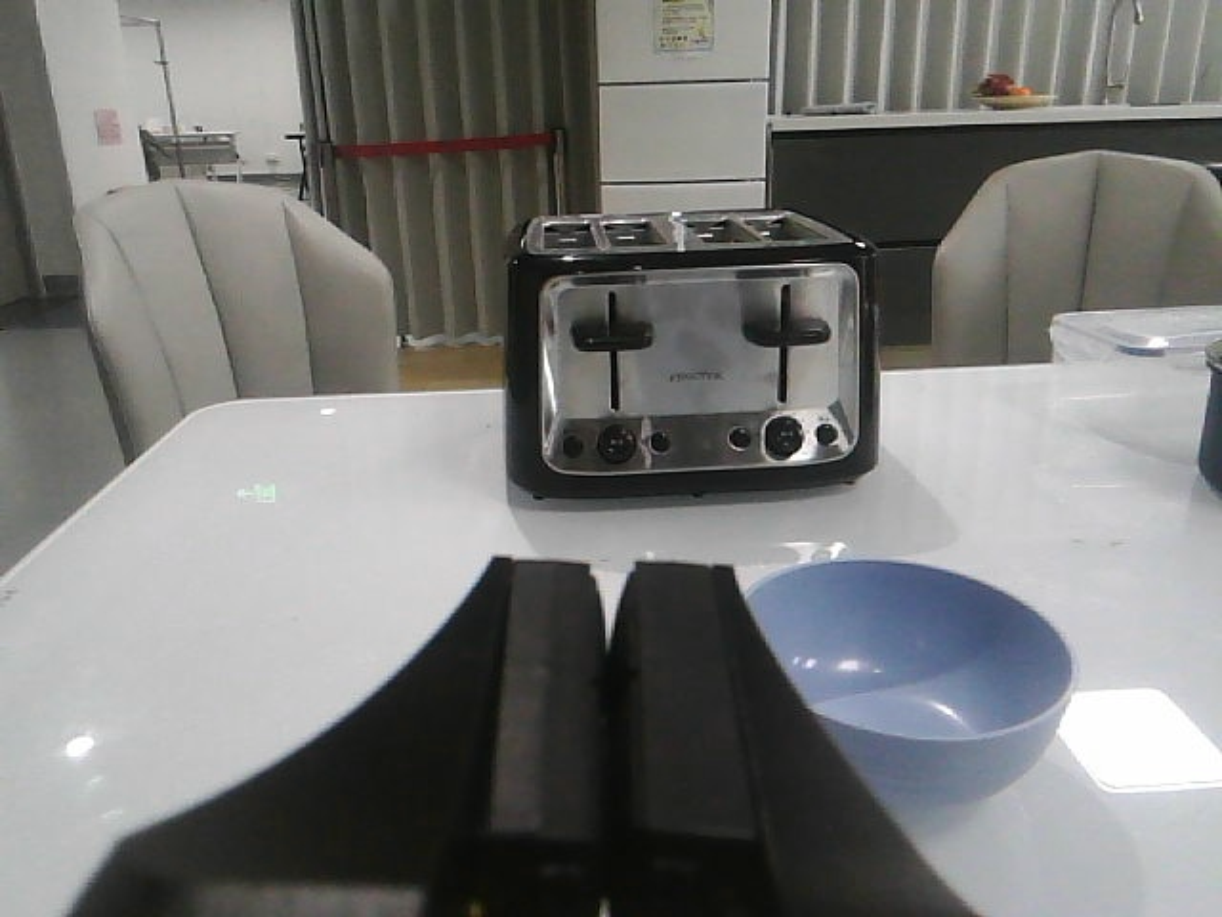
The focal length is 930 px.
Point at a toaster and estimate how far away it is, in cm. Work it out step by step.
Pixel: (692, 352)
Edges: (504, 359), (877, 346)
Apparent size = sqrt((877 - 504)**2 + (359 - 346)**2) = 373 px
Actual size ~ 24.9 cm
Distance from the camera = focal length * actual size / apparent size = 930 * 24.9 / 373 = 62.1 cm
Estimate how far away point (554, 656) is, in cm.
9.5
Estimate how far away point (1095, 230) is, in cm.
157.3
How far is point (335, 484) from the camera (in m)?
0.71
